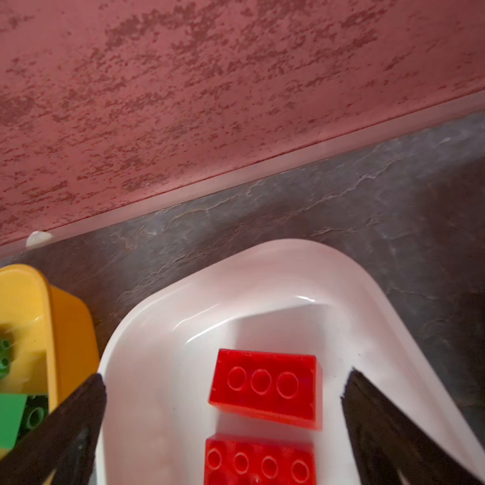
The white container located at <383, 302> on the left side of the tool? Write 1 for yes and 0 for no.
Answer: 0
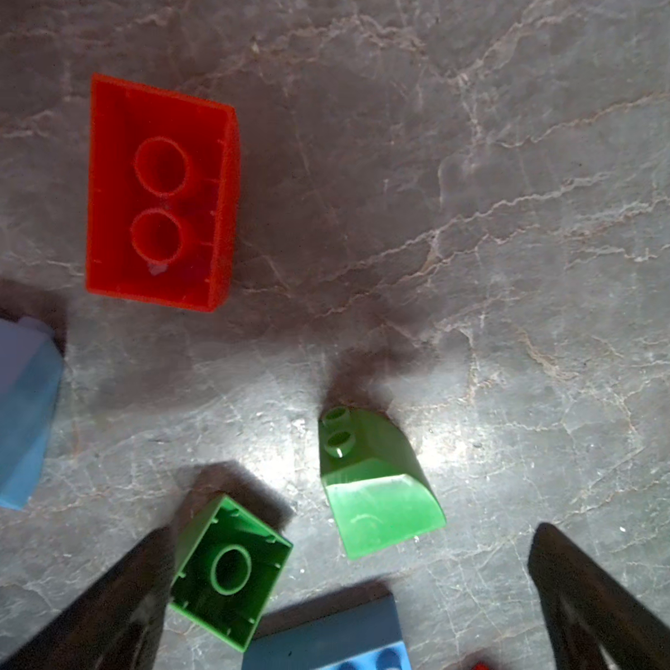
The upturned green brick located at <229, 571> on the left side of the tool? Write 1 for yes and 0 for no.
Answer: 1
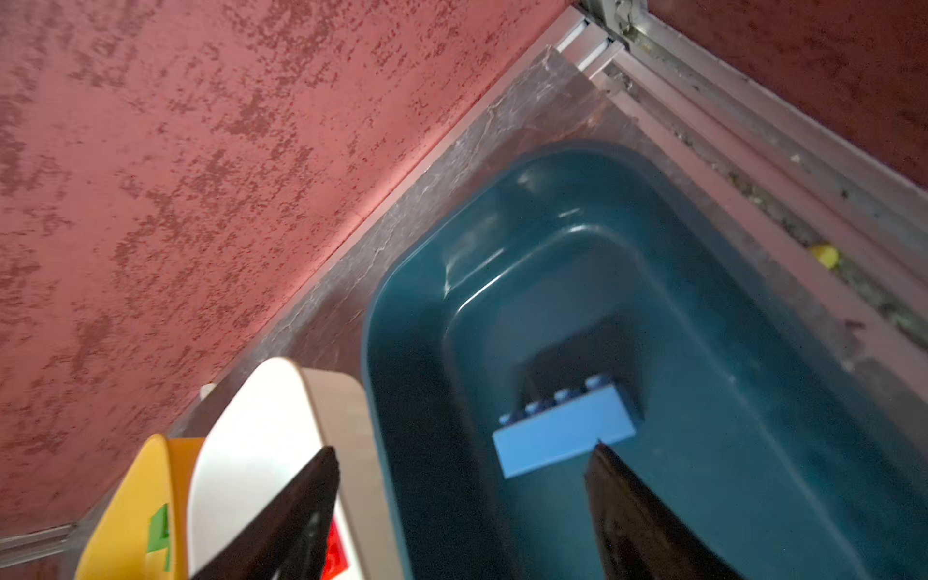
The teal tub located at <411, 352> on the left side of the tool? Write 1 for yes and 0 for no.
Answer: 1
